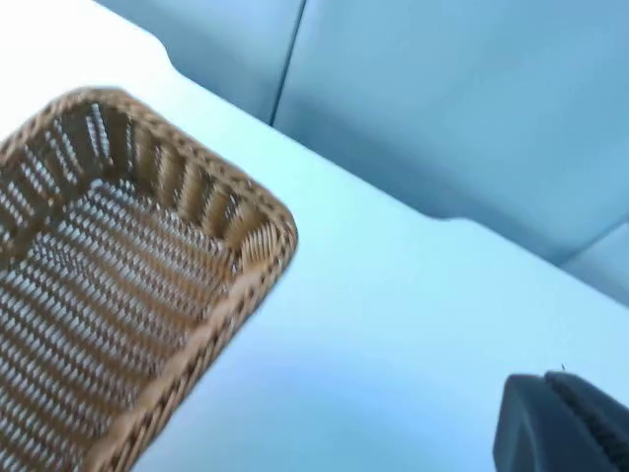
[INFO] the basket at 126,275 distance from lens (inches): 21
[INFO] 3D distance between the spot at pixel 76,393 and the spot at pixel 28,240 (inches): 6
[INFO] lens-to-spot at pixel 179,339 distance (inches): 21
